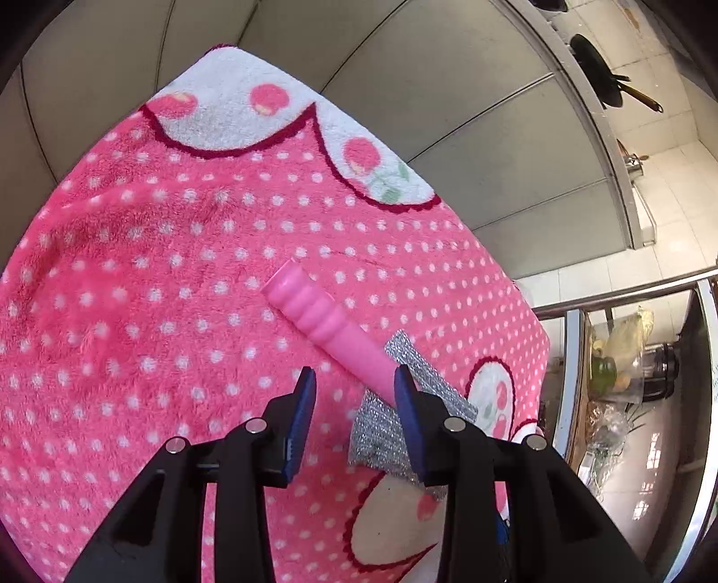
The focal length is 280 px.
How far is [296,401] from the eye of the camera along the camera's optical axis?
92 mm

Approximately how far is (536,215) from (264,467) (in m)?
1.107

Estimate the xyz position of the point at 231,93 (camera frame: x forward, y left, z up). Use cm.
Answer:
(13.0, 8.4, 14.1)

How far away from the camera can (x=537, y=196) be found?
30.27 inches

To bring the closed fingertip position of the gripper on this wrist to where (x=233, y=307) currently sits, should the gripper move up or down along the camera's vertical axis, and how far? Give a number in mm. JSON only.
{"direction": "up", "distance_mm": 33}

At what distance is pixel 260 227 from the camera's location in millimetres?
142

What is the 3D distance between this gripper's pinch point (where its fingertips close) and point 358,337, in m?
0.022

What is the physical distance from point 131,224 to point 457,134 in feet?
2.936

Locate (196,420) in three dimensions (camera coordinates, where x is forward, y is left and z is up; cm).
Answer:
(10.8, 7.7, -5.5)

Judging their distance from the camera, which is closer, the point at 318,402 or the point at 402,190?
the point at 318,402

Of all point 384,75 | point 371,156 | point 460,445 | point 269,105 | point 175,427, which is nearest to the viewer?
point 460,445

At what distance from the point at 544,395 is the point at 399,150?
3.068 ft

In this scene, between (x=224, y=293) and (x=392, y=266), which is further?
(x=392, y=266)

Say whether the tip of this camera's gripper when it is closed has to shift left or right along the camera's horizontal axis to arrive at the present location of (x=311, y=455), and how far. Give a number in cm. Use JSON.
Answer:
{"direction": "left", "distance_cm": 2.5}

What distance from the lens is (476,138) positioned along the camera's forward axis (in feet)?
2.269

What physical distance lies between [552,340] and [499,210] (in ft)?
1.812

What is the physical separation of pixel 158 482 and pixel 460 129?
3.103 ft

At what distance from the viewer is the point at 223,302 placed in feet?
0.413

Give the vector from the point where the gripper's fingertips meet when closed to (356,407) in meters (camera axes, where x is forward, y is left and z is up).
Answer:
(0.029, 0.000, -0.027)

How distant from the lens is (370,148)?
186mm

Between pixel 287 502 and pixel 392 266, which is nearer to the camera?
pixel 287 502

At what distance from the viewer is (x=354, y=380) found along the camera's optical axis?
0.161 meters

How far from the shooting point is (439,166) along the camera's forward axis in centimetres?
84.5

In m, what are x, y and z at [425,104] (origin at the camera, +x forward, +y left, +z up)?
(0.655, -0.206, 0.601)

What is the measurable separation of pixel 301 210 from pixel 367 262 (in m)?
0.054

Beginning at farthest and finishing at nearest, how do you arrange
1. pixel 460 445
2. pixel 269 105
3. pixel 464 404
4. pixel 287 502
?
pixel 464 404 → pixel 269 105 → pixel 287 502 → pixel 460 445

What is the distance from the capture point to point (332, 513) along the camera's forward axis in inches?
5.36
